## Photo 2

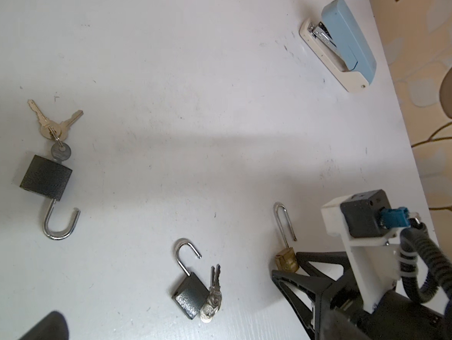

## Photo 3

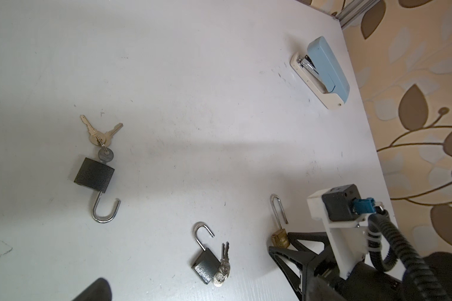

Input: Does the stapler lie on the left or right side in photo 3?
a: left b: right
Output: b
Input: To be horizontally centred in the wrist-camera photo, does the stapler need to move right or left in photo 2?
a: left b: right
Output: a
